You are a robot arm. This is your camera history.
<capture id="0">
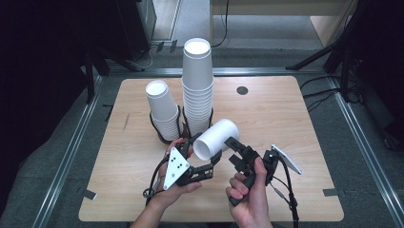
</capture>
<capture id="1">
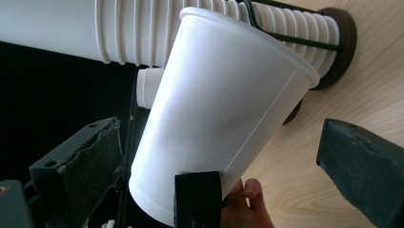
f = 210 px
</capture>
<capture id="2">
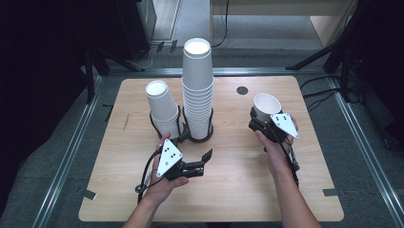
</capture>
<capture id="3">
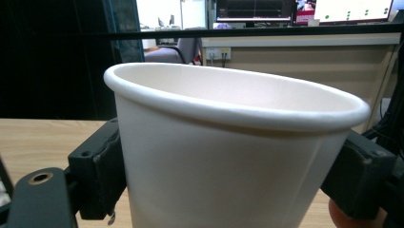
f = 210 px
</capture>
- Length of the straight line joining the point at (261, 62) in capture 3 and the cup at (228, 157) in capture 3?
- 151.1 cm
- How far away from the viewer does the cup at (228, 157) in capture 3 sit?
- 4.7 cm
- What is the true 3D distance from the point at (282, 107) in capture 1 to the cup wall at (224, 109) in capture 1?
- 2.9 cm
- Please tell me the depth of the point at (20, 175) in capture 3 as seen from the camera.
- 28.5 cm
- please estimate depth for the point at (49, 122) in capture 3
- 44.6 cm
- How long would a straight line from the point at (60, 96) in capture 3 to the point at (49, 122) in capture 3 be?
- 106.6 cm
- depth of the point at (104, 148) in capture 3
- 6.7 cm
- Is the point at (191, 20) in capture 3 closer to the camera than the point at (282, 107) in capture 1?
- no
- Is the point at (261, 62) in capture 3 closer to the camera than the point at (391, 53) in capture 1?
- no
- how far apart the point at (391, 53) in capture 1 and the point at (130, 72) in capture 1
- 138.5 cm
